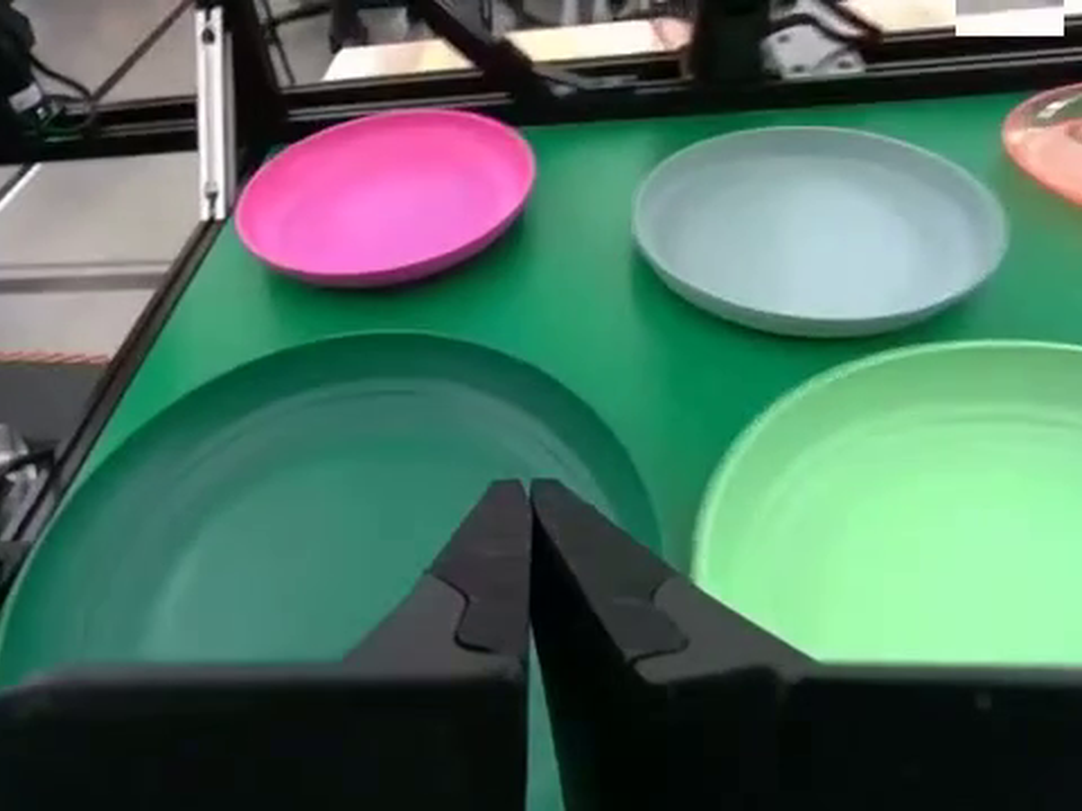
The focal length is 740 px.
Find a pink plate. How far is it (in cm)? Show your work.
Position in the image: (377, 203)
Endpoints: (240, 198), (526, 198)
Size in the image = 526 - 240 = 286 px
Physical size ≈ 18.5 cm
Distance from the camera = focal length * physical size / size in the image = 740 * 18.5 / 286 = 47.9 cm
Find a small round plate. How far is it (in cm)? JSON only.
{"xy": [819, 233], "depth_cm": 40.1}
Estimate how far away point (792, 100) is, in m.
0.502
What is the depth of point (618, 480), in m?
0.295
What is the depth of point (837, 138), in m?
0.443
